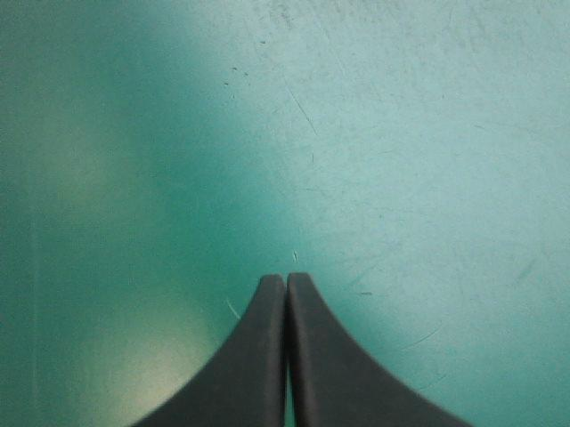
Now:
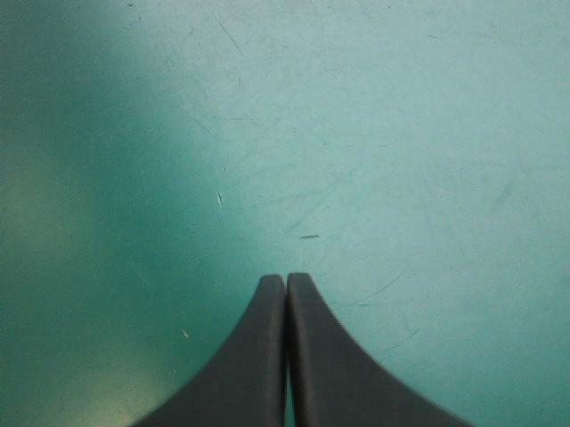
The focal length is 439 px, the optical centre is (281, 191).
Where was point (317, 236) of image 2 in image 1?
[370, 293]
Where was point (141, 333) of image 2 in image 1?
hidden
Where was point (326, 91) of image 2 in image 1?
[384, 170]
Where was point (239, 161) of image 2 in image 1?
[310, 226]
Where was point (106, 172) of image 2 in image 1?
[208, 227]
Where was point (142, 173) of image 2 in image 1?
[235, 230]
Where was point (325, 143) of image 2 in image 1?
[381, 216]
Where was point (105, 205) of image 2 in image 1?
[207, 254]
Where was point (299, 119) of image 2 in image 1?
[360, 193]
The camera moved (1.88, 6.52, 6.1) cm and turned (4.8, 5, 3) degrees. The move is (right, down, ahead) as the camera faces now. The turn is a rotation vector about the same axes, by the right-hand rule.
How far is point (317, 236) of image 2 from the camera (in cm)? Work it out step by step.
Match in image 1: (370, 293)
Lens distortion: small
Without the rotation = (370, 293) rotated by (-4.8, -5, -3) degrees = (338, 327)
Disparity in y = 327 − 236 = 91 px
Pixels from centre = 327 − 191 = 136 px
Depth = (focal length × move down − pixels from centre × move ahead) / disparity = (439 × 6.52 − 136 × 6.1) / 91 = (2862.28 − 829.6) / 91 = 2032.68 / 91 = 22.3 cm
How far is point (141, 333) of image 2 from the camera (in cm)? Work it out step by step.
Match in image 1: hidden, so can't triangulate
Estimated depth ≈ 21.3 cm
